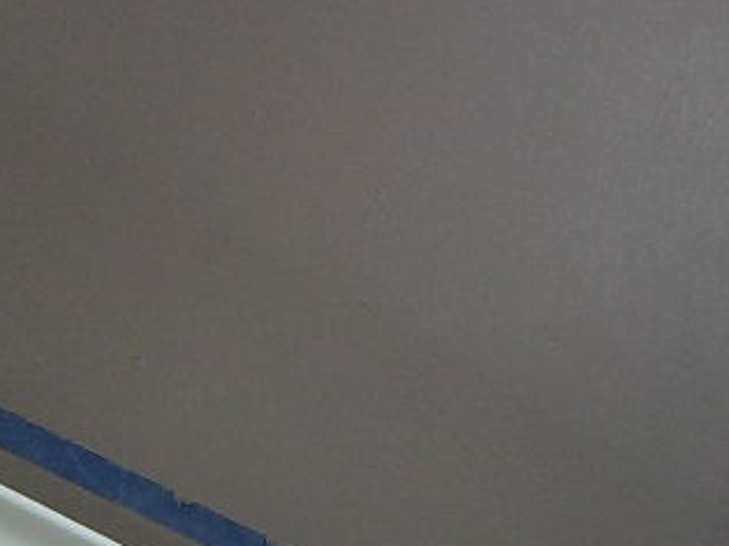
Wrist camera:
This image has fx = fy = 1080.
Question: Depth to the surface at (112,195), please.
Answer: About 0.313 meters.

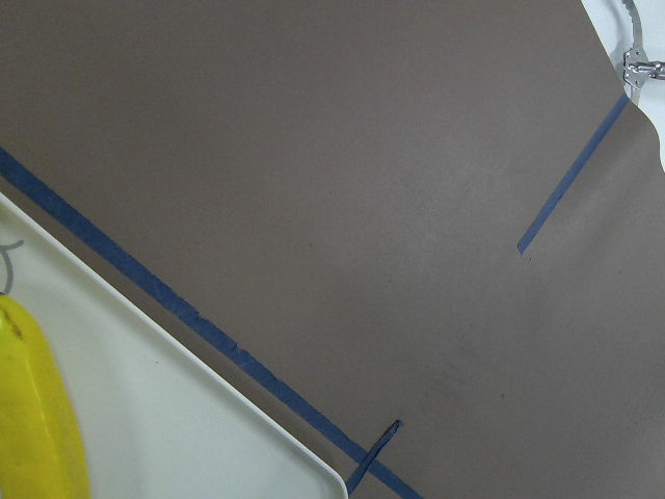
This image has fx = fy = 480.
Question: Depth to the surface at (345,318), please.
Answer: About 0.329 meters.

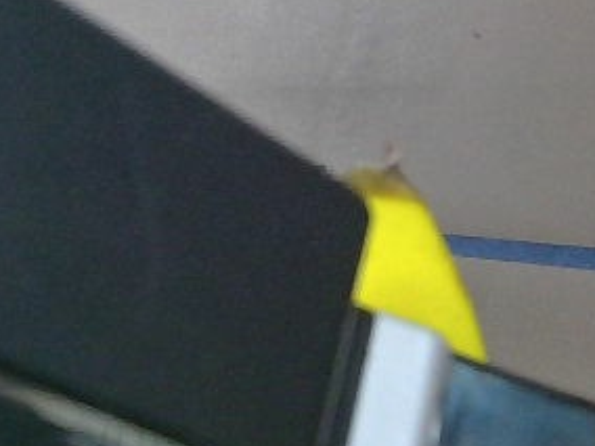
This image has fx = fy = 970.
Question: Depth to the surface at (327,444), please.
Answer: About 0.095 meters.

